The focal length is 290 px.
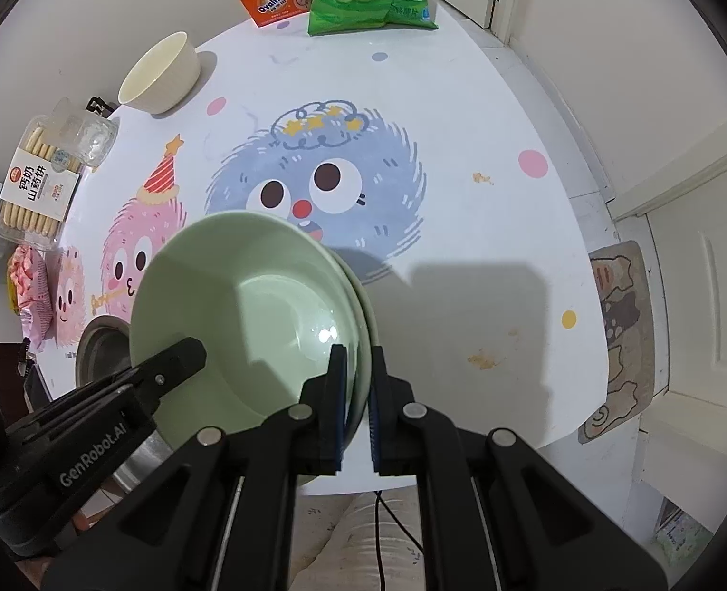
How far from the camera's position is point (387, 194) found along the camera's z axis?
0.194m

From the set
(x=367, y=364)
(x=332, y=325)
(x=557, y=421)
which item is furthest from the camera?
(x=557, y=421)

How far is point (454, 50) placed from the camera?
0.619ft

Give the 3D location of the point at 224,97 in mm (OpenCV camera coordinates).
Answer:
(-143, -204, 226)

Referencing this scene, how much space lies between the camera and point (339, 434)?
73 mm

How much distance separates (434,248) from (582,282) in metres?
0.116

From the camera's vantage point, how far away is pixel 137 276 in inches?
9.07

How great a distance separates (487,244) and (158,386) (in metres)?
0.206

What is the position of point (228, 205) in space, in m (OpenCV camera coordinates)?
(-0.111, -0.074, 0.215)

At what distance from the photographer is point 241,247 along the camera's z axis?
5.07 inches

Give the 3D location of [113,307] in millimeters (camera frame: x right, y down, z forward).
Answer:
(-277, 18, 236)

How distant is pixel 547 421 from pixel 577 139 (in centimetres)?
114.5

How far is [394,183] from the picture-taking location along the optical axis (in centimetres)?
19.3

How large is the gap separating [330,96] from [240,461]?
25.5 centimetres

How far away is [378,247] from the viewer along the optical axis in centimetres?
19.3

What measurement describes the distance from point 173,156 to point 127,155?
111 millimetres

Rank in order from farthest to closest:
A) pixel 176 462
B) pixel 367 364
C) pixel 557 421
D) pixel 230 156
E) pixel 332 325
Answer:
pixel 230 156, pixel 557 421, pixel 332 325, pixel 367 364, pixel 176 462

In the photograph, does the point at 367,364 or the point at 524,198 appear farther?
the point at 524,198

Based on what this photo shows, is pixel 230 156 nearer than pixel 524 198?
No

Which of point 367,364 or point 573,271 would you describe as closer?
point 367,364

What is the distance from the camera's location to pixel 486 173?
183mm

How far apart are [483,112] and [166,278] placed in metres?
0.244

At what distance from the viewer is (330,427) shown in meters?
0.073
